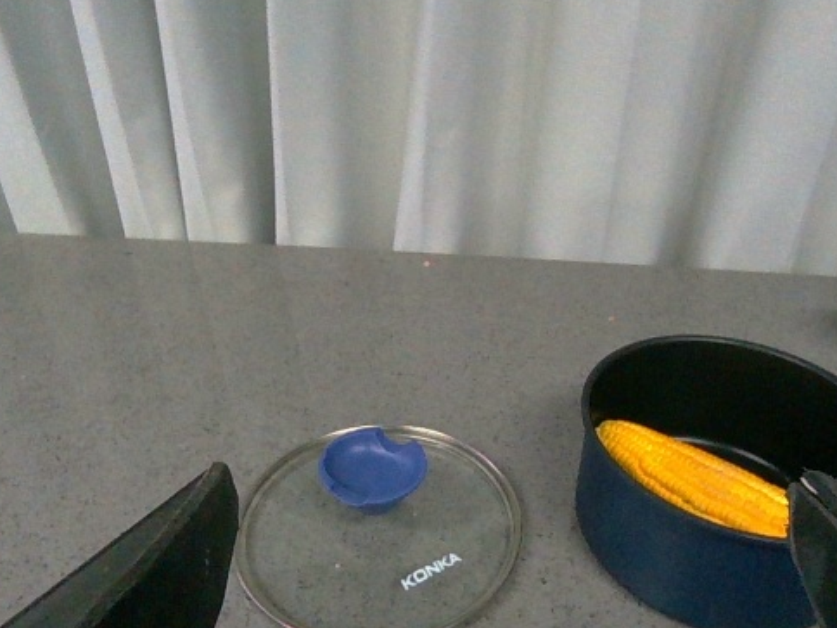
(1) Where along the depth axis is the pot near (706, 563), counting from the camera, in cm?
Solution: 32.5 cm
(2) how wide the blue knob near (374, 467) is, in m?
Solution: 0.058 m
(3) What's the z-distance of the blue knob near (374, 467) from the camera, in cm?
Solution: 39.2 cm
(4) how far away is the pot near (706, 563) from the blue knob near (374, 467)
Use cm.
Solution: 18.0 cm
